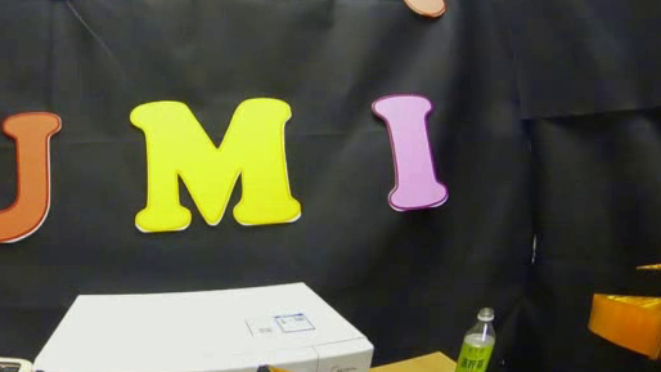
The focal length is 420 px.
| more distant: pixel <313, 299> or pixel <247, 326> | Pixel <313, 299>. |
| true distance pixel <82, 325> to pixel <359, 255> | 59.2 cm. |
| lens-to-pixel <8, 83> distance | 58.8 cm. |
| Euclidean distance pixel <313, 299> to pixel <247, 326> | 13.9 cm. |
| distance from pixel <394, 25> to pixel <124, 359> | 97.6 cm. |
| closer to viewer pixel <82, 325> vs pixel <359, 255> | Pixel <82, 325>. |
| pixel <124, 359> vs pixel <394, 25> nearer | Pixel <124, 359>. |
